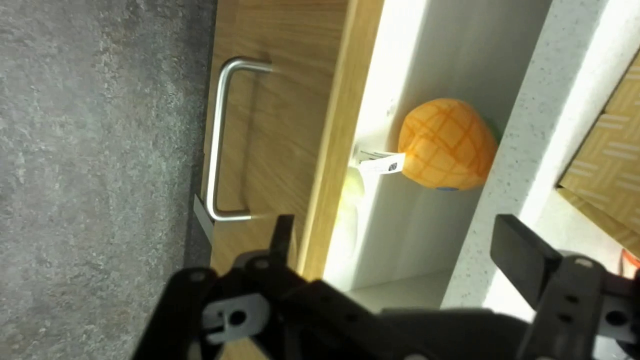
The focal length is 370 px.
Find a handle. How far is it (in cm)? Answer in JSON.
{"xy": [234, 214], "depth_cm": 31.8}
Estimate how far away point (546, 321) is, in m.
0.082
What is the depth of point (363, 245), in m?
0.413
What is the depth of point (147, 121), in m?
0.905
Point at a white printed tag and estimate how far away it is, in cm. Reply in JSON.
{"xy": [376, 161], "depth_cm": 34.9}
